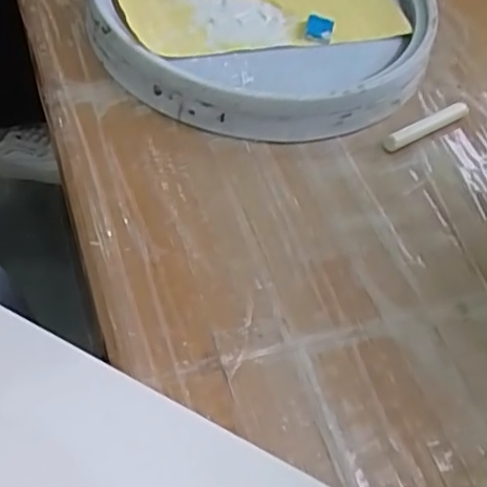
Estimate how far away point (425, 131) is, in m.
0.49
